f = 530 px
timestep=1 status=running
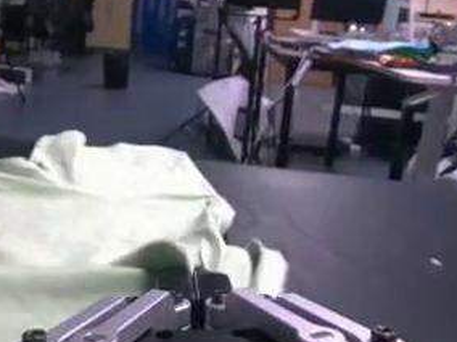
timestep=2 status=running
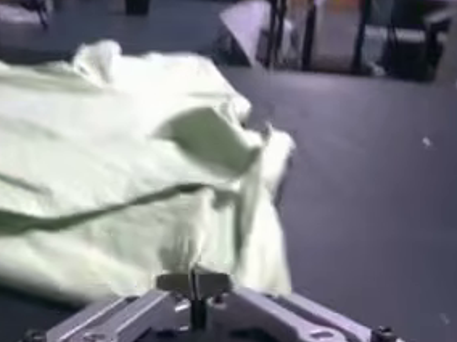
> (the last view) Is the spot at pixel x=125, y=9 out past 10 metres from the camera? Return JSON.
{"estimate": false}
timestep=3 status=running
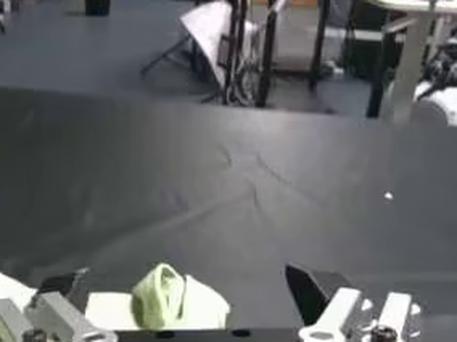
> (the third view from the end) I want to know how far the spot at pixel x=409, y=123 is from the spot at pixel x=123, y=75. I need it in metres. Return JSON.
{"estimate_m": 3.63}
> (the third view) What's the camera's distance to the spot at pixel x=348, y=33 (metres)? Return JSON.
{"estimate_m": 3.82}
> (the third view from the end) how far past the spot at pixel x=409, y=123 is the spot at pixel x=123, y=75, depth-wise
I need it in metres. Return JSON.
{"estimate_m": 3.06}
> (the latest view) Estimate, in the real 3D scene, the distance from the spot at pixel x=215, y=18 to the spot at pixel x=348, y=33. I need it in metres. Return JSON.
{"estimate_m": 1.04}
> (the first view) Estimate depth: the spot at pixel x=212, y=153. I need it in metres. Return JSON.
{"estimate_m": 3.41}
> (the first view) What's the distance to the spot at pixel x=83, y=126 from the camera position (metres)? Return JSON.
{"estimate_m": 3.76}
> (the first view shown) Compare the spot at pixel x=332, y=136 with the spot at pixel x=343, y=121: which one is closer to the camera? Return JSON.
{"estimate": "spot at pixel x=332, y=136"}
